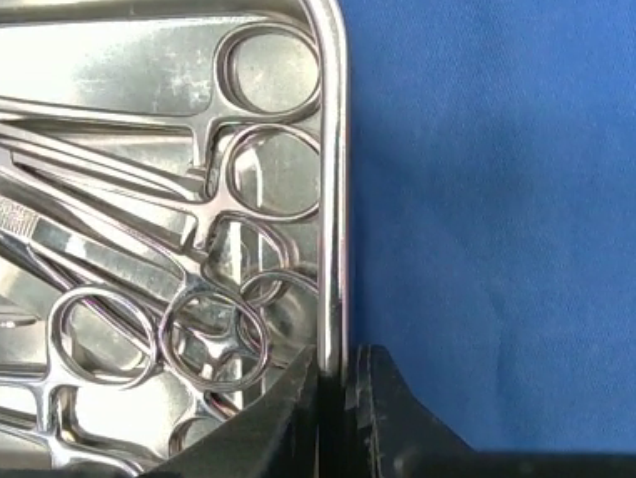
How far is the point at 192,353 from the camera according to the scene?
17.6 centimetres

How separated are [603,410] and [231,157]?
11.3 centimetres

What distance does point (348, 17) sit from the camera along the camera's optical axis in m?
0.164

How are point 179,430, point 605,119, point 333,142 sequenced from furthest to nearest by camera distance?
point 179,430 > point 605,119 > point 333,142

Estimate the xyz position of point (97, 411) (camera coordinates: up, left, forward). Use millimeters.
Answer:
(-48, 60, 183)

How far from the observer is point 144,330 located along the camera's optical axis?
178 mm

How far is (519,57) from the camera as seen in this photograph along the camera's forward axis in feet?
0.508

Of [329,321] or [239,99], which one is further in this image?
[239,99]

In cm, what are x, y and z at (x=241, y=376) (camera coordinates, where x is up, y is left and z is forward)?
(-3.6, 2.0, 17.2)

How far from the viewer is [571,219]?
0.155 meters

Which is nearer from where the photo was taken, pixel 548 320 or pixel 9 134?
pixel 548 320

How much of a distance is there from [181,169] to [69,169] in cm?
3.1

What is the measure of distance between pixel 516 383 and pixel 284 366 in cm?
5.8

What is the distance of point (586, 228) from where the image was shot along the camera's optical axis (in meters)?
0.154

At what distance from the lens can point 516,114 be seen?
156 mm

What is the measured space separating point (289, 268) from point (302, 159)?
27 millimetres

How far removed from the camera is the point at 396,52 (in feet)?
0.531

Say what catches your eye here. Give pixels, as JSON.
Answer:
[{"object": "clamp rings", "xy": [172, 328]}]
